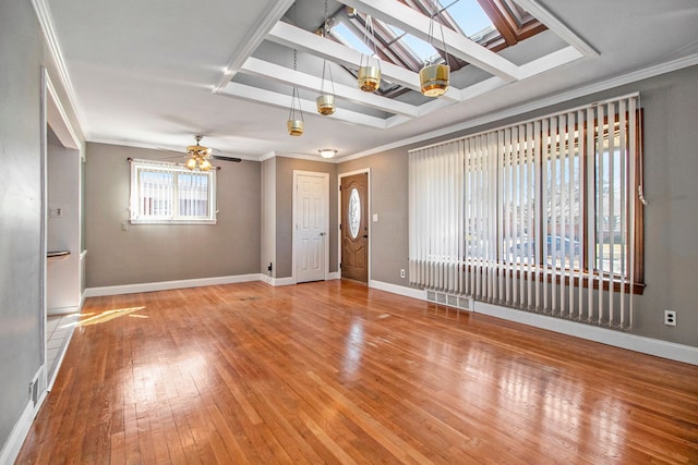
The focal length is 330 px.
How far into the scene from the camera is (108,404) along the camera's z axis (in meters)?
2.24

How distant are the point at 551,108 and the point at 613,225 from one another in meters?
1.50

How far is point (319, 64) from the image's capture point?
409 centimetres

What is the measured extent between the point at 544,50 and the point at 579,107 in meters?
0.75

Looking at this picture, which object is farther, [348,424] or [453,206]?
[453,206]

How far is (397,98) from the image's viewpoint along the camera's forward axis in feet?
15.0

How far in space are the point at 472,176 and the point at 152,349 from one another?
4344mm

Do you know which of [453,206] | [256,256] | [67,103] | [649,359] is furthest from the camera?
[256,256]

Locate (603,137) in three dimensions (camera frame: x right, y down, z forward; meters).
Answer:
(2.60, -0.97, 3.33)

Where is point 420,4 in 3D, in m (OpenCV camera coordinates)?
(0.68, -2.16, 3.09)

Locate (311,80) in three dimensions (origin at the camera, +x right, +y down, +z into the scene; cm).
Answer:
(-41, -164, 352)

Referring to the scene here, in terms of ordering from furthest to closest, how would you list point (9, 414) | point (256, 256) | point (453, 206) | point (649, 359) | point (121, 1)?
point (256, 256)
point (453, 206)
point (649, 359)
point (121, 1)
point (9, 414)

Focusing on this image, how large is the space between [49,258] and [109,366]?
210 cm

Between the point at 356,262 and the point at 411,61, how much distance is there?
4.14 m

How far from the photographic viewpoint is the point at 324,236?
285 inches

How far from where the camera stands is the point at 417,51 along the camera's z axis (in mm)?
3736

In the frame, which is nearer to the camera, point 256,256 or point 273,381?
point 273,381

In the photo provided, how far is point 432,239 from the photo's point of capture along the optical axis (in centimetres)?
512

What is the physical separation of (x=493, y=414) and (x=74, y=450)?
246 cm

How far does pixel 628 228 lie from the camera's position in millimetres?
3189

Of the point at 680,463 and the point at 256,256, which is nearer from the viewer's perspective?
the point at 680,463

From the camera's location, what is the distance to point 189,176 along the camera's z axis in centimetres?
633

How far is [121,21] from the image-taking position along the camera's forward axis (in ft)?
7.84
